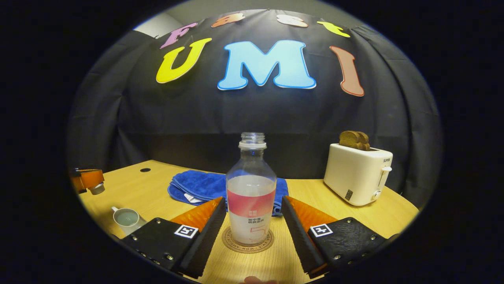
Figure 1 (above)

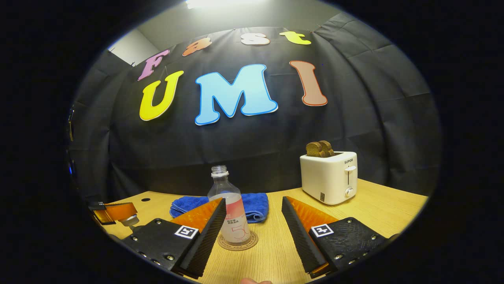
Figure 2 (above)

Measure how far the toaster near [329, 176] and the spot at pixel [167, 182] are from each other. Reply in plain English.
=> 67.4 centimeters
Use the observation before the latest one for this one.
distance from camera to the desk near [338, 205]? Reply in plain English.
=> 24.0 centimeters from the camera.
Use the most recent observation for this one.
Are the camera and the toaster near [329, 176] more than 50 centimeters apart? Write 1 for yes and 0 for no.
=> 0
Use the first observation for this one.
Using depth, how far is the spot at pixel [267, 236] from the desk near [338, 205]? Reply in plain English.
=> Around 21.4 centimeters, point to point.
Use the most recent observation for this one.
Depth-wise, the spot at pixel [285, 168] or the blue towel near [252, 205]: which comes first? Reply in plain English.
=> Looks like the blue towel near [252, 205].
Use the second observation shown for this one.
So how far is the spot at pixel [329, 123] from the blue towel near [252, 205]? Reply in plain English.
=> Estimated: 49.1 centimeters.
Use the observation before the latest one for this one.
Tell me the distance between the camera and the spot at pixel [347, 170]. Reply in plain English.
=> 25.8 centimeters, roughly.
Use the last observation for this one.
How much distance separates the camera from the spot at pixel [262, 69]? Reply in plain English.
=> 51.7 centimeters or so.
